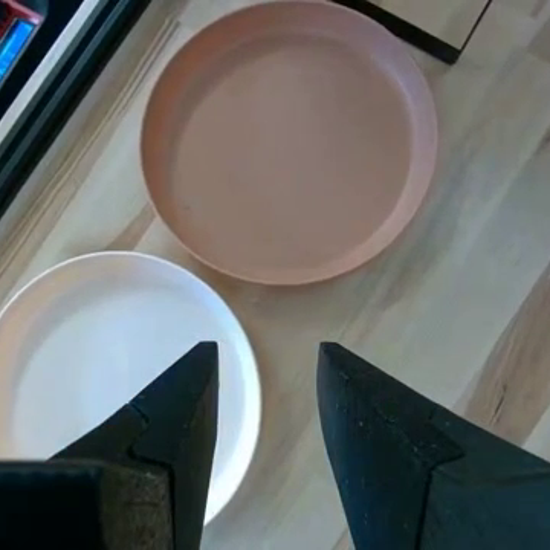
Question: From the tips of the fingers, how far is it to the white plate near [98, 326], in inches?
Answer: 9.6 in

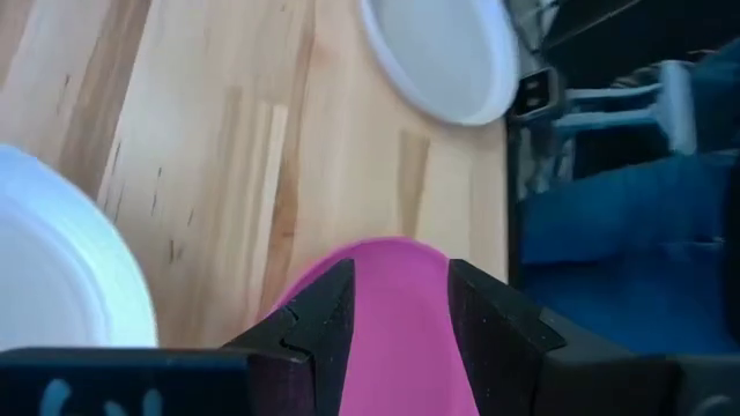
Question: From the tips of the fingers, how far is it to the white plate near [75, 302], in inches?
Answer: 6.2 in

